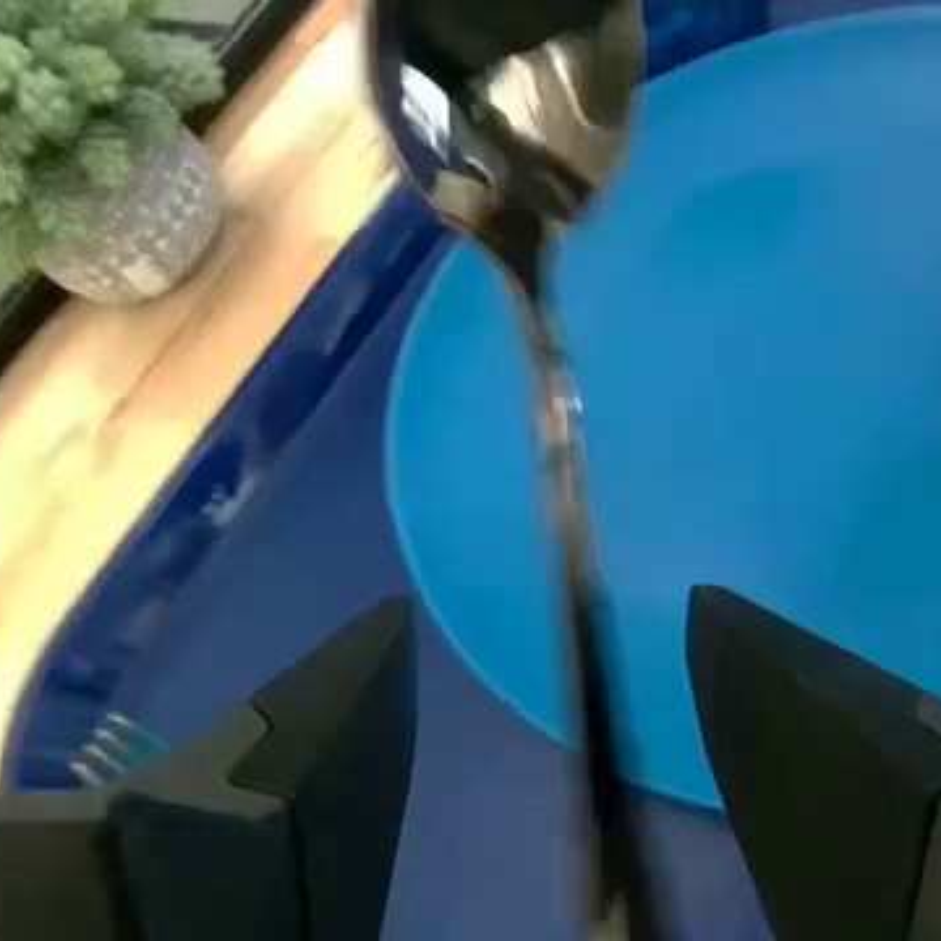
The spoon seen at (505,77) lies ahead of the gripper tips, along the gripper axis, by 0.024 metres.
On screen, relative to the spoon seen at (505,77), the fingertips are lower.
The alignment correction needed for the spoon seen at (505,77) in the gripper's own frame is 0.006 metres left and 0.067 metres up.
